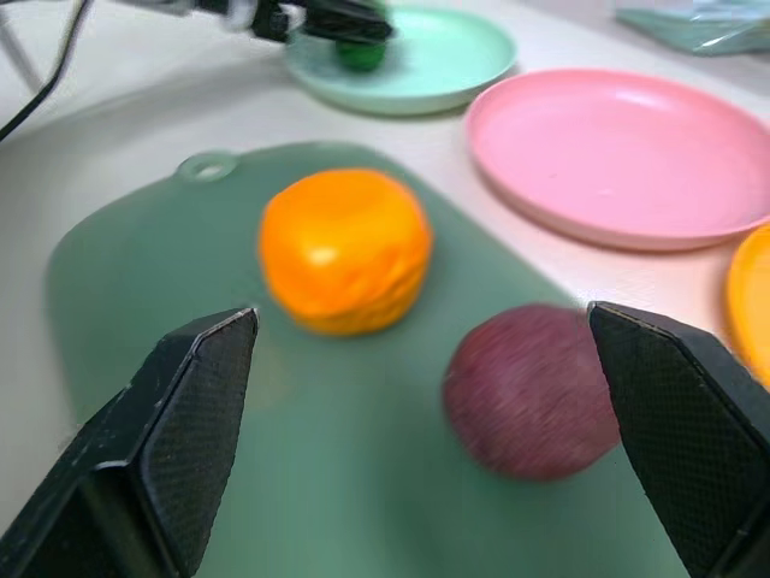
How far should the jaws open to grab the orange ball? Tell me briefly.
Best guess: 7.1 cm.

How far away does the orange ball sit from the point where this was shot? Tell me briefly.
Looks like 17.9 cm.

